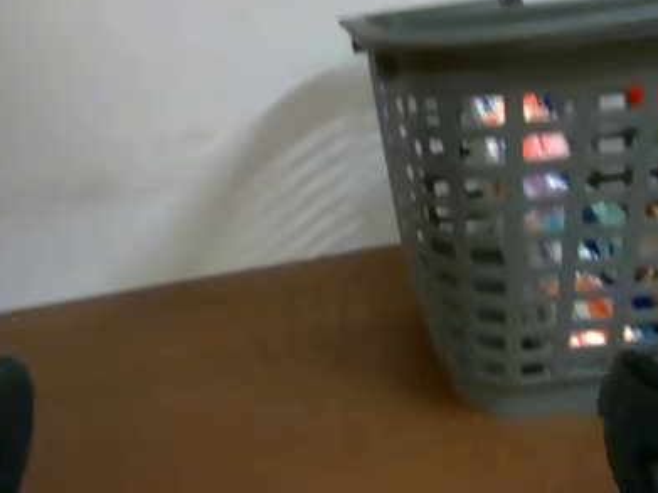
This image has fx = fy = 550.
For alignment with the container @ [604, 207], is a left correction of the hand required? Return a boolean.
false
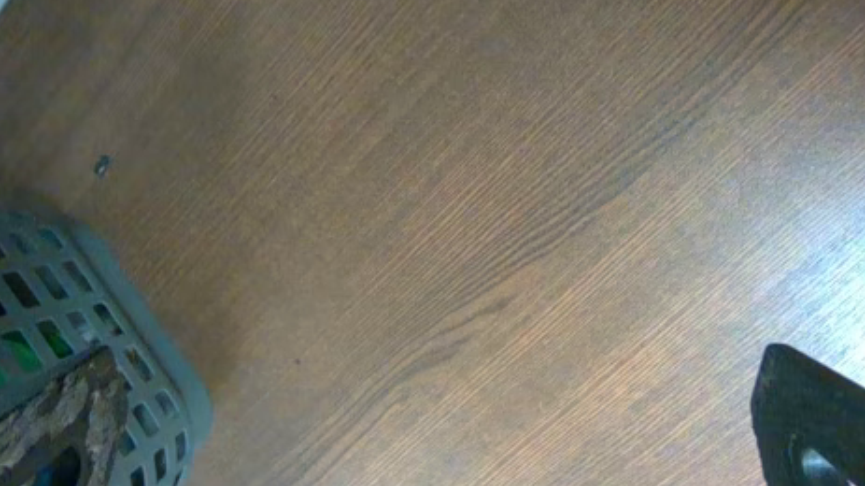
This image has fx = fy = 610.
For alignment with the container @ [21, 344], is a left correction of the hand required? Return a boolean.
true
